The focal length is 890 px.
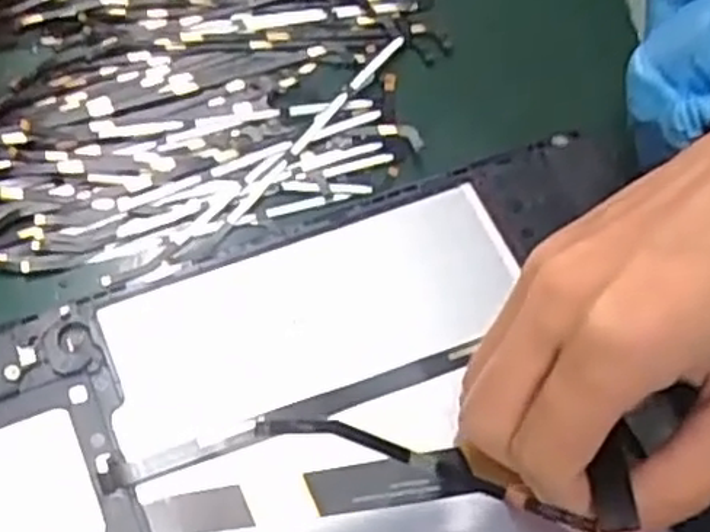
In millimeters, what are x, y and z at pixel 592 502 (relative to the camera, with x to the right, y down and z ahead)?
(59, 60, 238)

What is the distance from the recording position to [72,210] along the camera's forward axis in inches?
12.35

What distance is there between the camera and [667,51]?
0.928ft

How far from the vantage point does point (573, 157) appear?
0.31 m

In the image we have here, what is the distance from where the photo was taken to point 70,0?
0.36 m

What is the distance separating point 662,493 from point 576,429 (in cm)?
3.3

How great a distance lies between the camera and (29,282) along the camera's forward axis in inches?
11.81

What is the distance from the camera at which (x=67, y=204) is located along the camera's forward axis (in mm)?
314

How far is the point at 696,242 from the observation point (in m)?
0.23

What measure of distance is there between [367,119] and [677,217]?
0.458 ft

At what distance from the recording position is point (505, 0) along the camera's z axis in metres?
0.38

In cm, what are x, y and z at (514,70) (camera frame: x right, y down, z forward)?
(5.8, -7.4, 36.5)

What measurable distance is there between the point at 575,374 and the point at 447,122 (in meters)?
0.15

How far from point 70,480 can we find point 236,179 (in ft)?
0.43

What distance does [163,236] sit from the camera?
0.31m

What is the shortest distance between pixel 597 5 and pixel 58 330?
24.9 centimetres

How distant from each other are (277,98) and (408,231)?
0.261 feet

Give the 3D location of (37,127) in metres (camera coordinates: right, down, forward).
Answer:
(-0.120, -0.053, 0.325)
